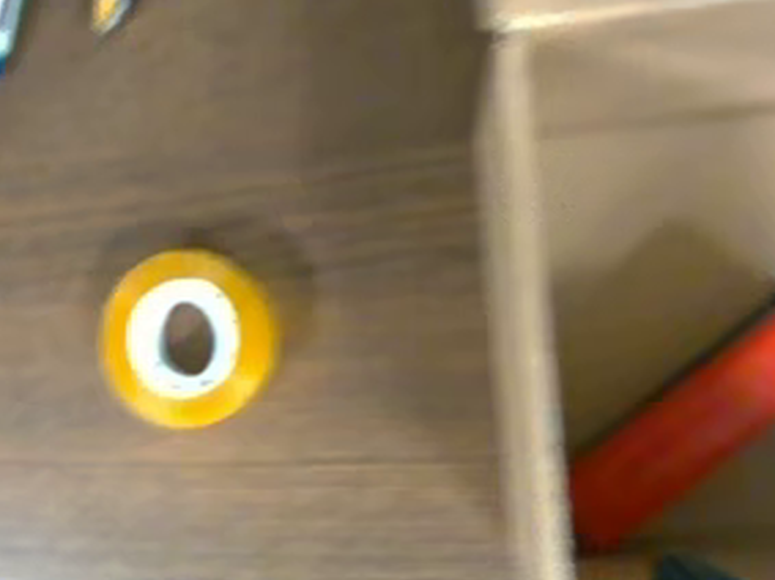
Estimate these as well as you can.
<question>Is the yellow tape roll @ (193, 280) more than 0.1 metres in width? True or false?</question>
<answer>false</answer>
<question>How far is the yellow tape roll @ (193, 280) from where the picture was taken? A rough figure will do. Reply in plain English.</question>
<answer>In camera coordinates, the yellow tape roll @ (193, 280) has a depth of 0.29 metres.</answer>
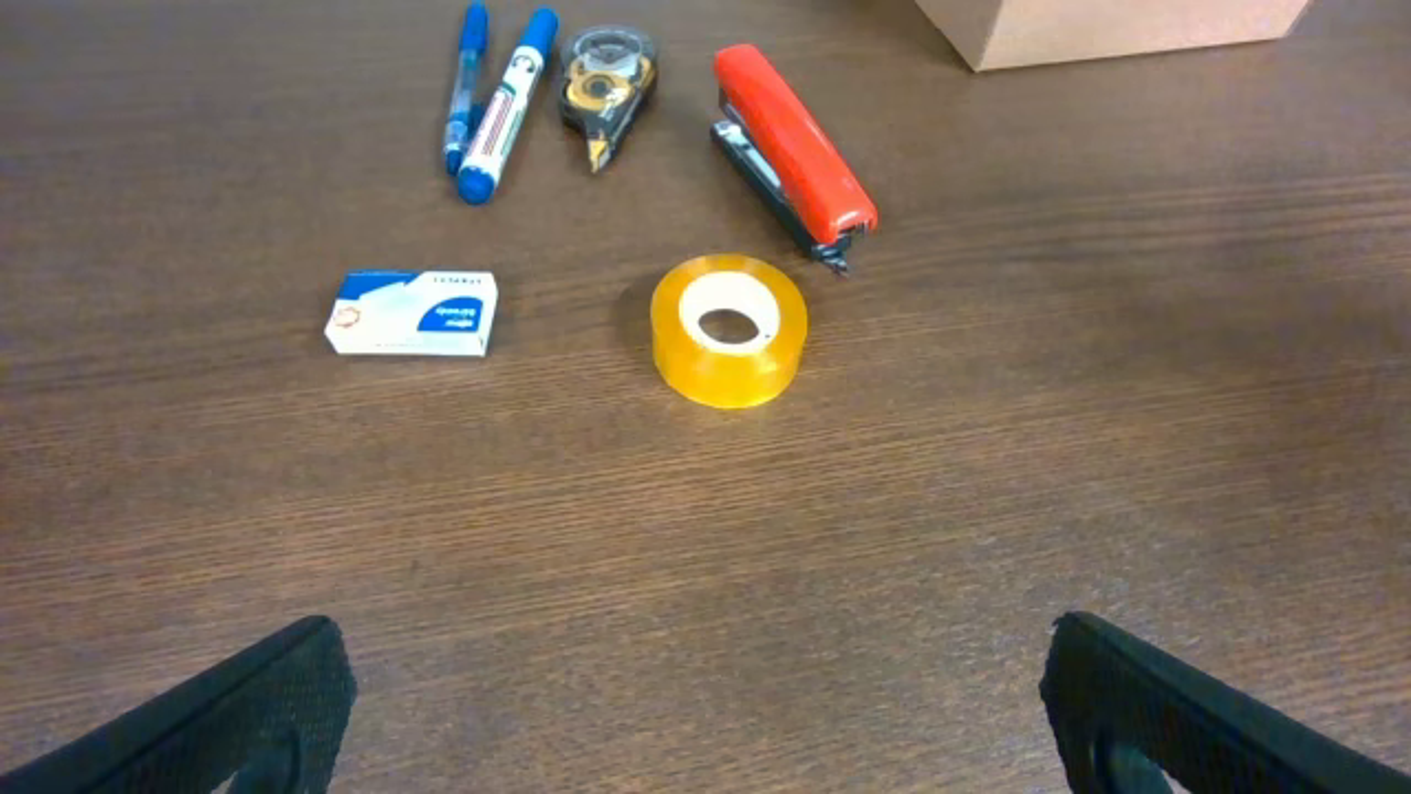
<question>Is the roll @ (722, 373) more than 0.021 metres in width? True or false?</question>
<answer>true</answer>
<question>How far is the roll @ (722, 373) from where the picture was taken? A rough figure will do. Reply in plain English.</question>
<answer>In camera coordinates, the roll @ (722, 373) has a depth of 0.24 metres.</answer>
